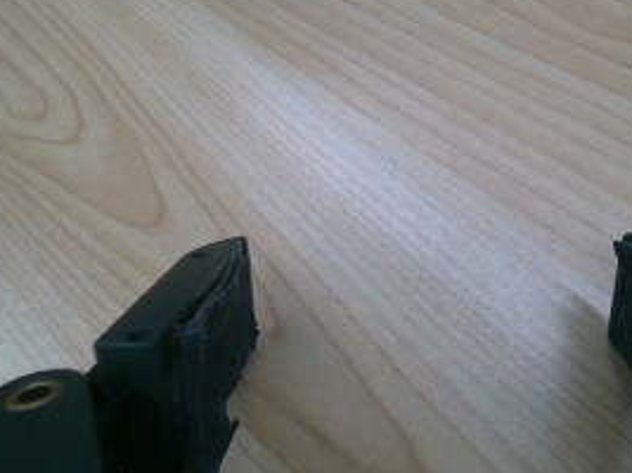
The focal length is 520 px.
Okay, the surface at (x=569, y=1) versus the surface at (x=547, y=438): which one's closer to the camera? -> The surface at (x=547, y=438), it seems.
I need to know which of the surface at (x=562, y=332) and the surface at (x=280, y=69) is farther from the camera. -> Farther: the surface at (x=280, y=69)
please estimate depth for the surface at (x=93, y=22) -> About 16.2cm.
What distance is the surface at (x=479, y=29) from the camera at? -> About 14.4cm.
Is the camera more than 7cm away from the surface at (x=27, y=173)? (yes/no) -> yes
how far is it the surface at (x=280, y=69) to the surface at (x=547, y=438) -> Close to 11.2cm.
